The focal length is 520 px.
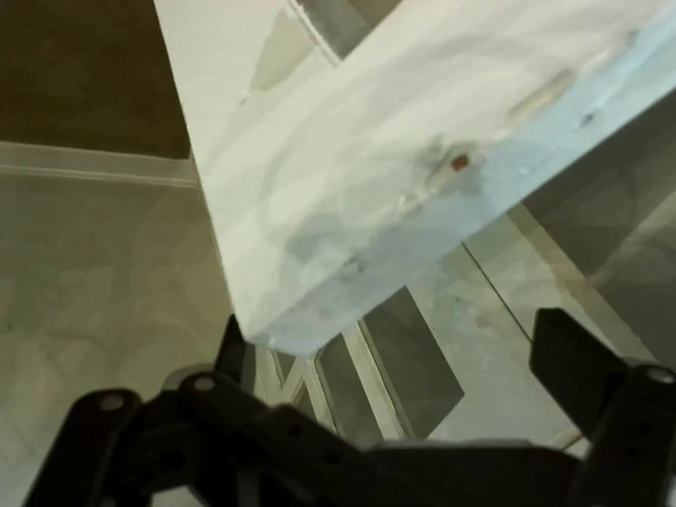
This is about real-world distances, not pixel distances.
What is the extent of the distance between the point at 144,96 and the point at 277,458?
112.2cm

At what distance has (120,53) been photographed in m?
0.985

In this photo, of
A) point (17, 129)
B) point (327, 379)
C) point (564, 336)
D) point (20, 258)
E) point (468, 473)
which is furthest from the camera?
point (17, 129)

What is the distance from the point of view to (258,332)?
0.447ft

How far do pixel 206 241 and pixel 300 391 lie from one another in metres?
0.493

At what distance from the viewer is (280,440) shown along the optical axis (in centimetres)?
8.7

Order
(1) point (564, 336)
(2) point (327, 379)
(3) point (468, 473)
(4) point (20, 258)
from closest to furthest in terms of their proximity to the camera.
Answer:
(3) point (468, 473) < (1) point (564, 336) < (2) point (327, 379) < (4) point (20, 258)

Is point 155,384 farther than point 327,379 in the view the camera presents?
Yes

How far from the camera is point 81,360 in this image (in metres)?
0.785

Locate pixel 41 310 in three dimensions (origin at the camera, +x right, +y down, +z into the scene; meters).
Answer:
(-0.489, 0.095, 0.819)

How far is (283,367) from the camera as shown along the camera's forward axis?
78.2 centimetres

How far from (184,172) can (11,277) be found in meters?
0.463

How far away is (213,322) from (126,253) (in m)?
0.223

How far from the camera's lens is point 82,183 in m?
1.061

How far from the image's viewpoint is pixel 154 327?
0.878 meters

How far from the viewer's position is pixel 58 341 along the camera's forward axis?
79.2cm

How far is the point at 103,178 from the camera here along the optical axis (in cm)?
109.3

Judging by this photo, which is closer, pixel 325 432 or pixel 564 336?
pixel 325 432

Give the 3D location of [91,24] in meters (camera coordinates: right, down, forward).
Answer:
(-0.458, -0.425, 0.930)

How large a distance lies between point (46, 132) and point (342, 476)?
1182mm

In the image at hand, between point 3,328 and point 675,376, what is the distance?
89.1 centimetres

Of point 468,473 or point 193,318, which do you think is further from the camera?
point 193,318

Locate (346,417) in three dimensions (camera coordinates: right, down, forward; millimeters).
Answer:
(9, 184, 580)
